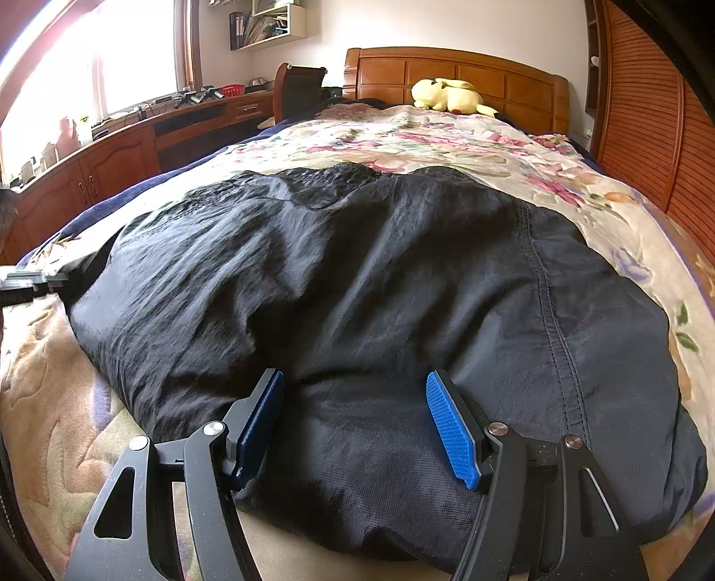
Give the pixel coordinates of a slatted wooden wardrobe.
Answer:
[670, 134]

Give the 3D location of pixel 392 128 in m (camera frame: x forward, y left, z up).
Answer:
(0.849, -0.135, 0.629)

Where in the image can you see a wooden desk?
[111,152]

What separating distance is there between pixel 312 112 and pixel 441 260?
4.610 feet

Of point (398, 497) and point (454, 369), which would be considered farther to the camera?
point (454, 369)

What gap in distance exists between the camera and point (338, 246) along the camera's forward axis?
156mm

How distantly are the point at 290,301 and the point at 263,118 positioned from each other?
6.017 feet

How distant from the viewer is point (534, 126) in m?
1.125

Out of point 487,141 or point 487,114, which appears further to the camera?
point 487,114

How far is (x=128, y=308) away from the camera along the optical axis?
0.123 meters

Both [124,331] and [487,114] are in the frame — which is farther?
[487,114]

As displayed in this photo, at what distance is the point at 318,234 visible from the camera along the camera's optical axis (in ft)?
0.520

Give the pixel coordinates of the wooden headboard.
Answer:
(446, 67)

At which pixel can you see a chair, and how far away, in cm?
[299,89], 103.0 cm

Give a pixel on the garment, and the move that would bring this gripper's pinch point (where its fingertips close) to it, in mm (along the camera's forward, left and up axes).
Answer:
(357, 277), offset (15, 0, 49)

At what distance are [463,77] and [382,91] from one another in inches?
20.54

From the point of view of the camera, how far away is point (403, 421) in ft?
0.325

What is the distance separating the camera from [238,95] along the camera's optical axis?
129.5 centimetres

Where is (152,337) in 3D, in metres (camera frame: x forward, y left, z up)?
(0.109, 0.101, -0.018)

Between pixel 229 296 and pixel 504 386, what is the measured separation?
13.6 cm

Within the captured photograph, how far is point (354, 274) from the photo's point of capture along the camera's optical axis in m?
0.147

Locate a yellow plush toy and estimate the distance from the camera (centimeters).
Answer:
(446, 94), 107.3 centimeters

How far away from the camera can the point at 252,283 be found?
0.443ft
